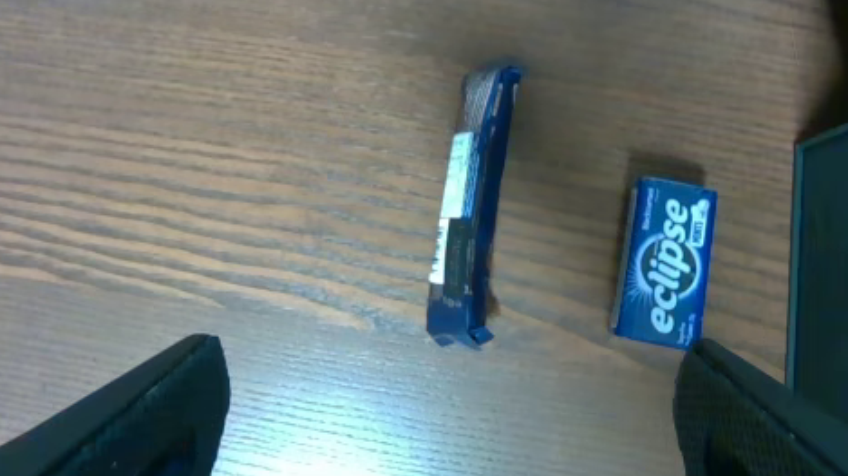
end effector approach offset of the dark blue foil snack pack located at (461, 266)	5.8 inches
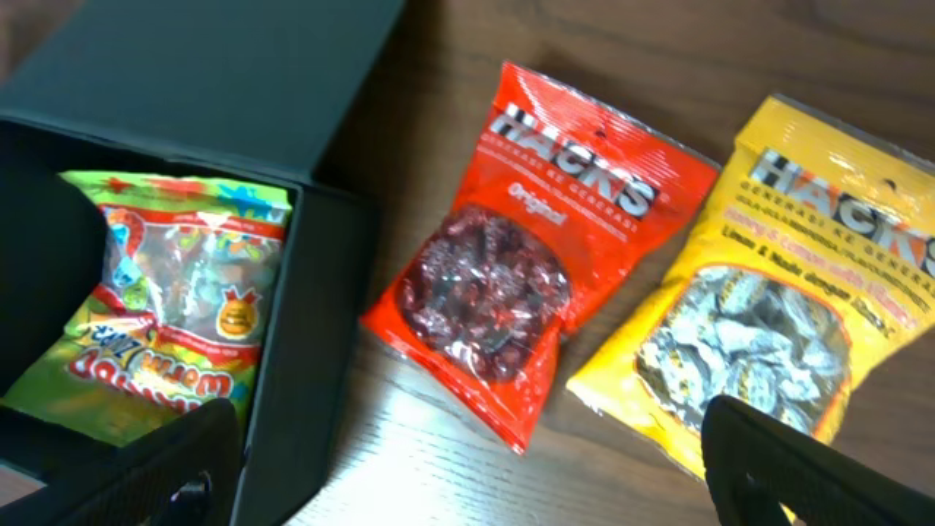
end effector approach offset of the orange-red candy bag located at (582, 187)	5.9 inches
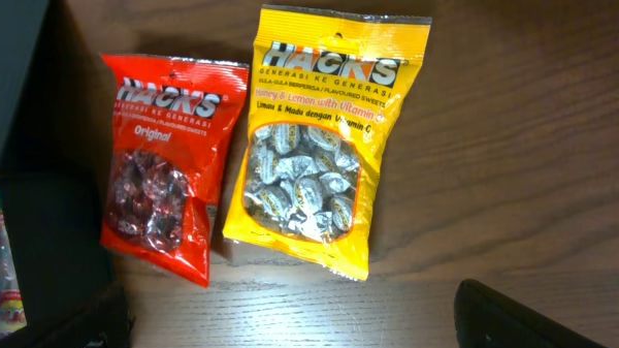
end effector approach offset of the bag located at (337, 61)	6.2 inches
